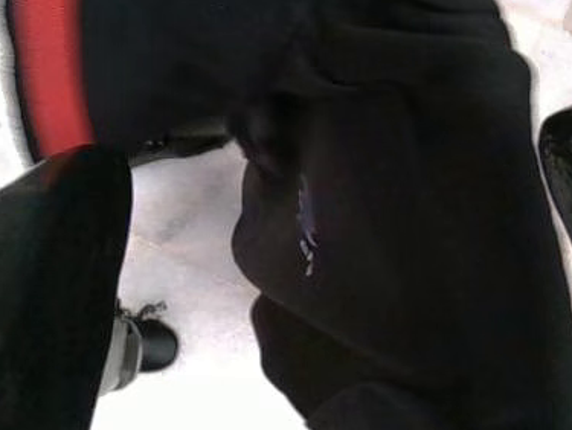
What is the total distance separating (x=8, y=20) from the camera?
0.468 ft

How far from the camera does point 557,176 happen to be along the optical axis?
10.0 cm

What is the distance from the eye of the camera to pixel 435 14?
13.0 centimetres

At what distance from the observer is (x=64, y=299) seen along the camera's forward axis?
69 millimetres

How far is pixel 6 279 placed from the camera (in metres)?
0.062

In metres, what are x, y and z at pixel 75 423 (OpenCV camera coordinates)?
(-0.025, 0.025, 0.075)

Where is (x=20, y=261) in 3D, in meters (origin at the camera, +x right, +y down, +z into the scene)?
(-0.027, 0.005, 0.064)

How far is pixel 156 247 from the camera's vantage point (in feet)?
2.615

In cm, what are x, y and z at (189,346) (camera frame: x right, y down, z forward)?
(-11.9, 16.2, 77.2)

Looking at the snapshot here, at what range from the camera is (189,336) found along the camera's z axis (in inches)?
30.50

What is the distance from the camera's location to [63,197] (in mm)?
73

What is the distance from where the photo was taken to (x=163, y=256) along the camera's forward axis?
2.606ft
